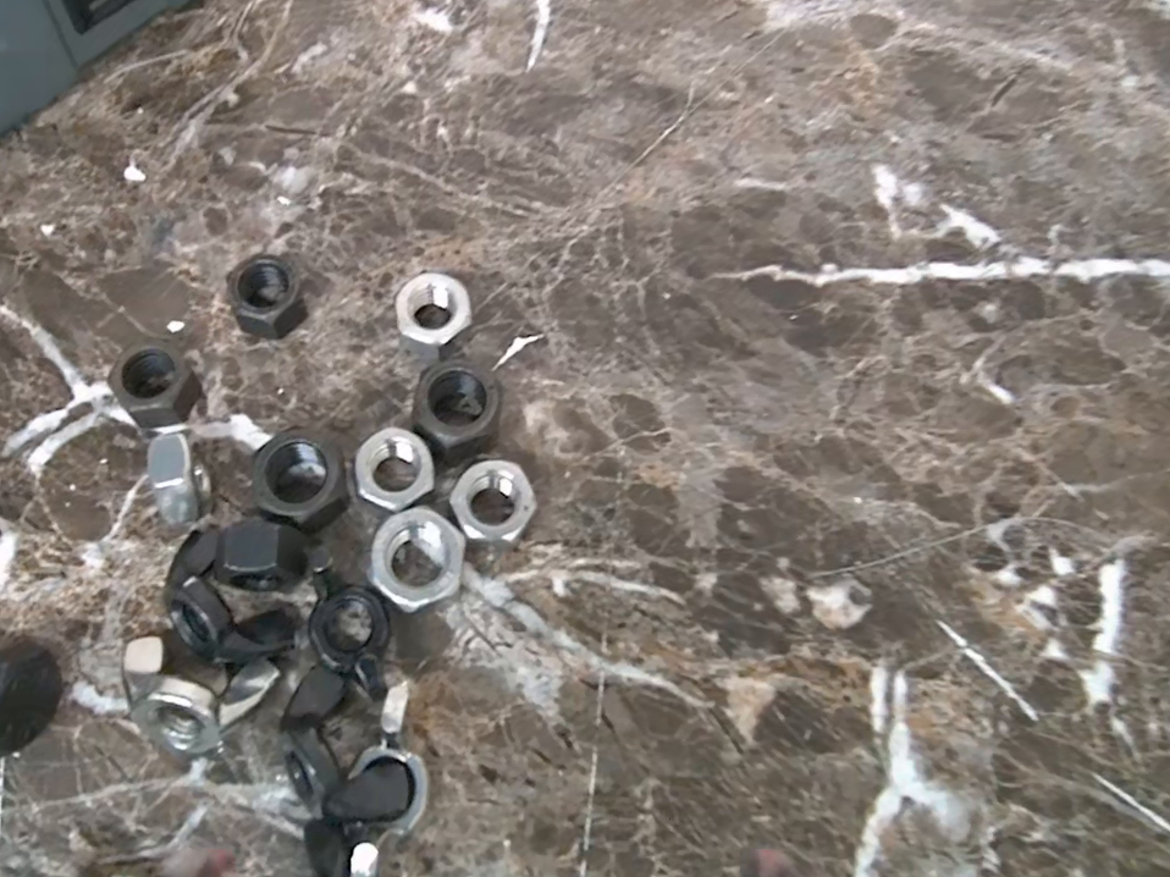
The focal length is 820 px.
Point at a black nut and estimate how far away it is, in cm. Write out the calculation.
Location: (456, 409)
Endpoints: (456, 362), (456, 463)
Size in pixels = 463 - 362 = 101 px
Physical size ≈ 2.7 cm
Depth = focal length * physical size / size in pixels = 820 * 2.7 / 101 = 21.9 cm
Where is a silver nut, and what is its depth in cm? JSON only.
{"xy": [431, 303], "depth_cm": 24.8}
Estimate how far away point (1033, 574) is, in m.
0.222
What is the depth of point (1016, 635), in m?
0.216
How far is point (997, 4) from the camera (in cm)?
30.2
